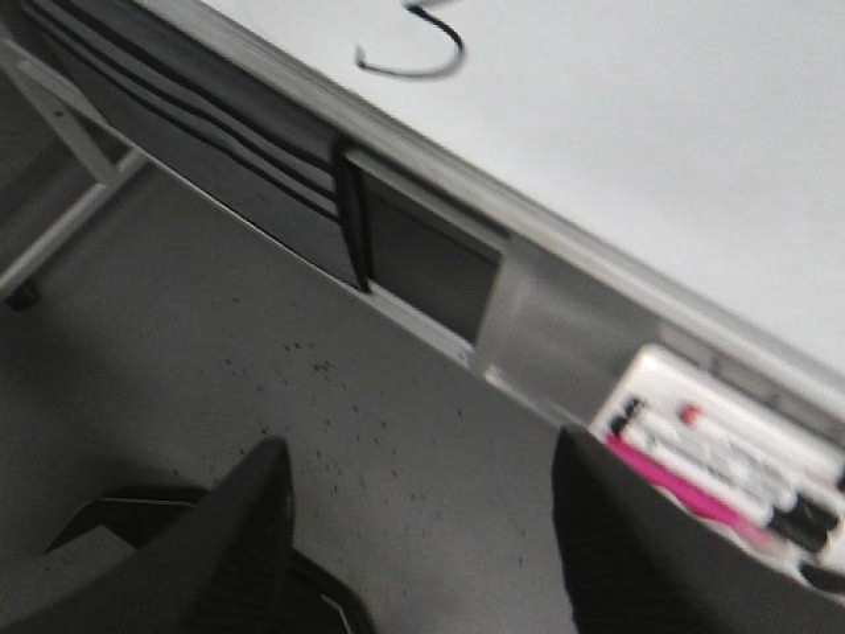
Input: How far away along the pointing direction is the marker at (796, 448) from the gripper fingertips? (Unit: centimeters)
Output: 24.6 cm.
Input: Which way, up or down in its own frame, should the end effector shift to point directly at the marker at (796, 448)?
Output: Down.
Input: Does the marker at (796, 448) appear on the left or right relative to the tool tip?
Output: Right.
